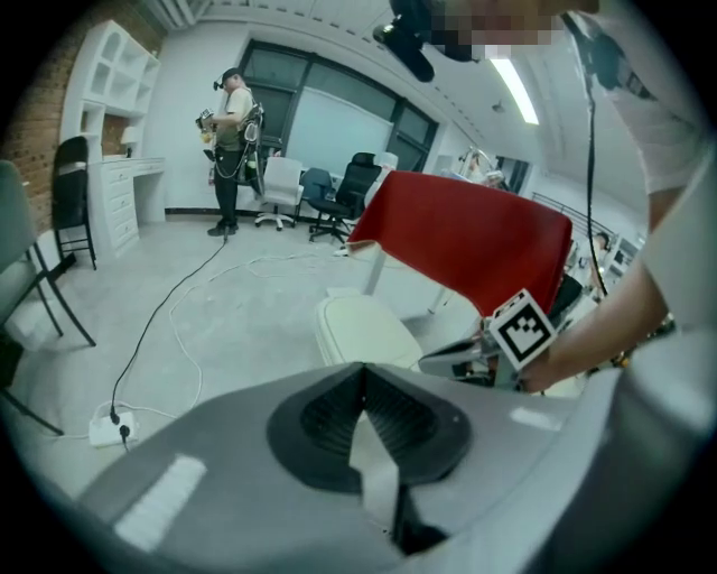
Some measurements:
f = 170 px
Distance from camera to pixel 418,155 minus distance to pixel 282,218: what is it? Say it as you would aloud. Three feet
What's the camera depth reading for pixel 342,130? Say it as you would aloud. Seven feet
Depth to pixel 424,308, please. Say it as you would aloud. Four feet
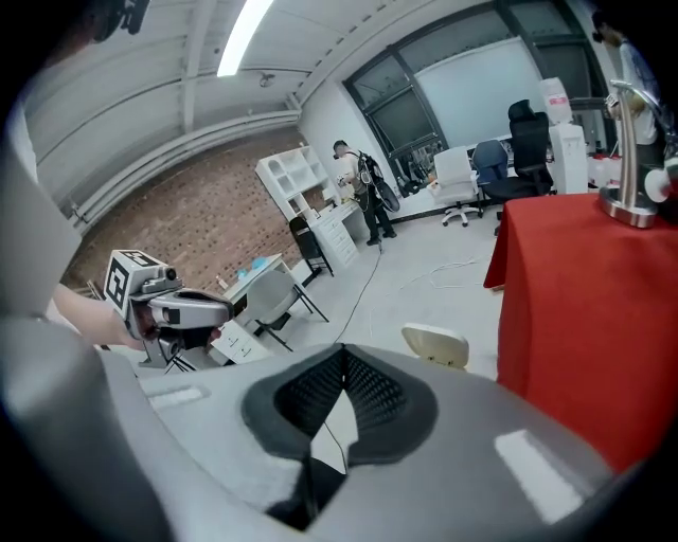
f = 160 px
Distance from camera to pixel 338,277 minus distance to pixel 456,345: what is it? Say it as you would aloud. Six feet
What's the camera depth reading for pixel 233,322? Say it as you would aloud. Four feet
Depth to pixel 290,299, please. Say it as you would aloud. Four feet
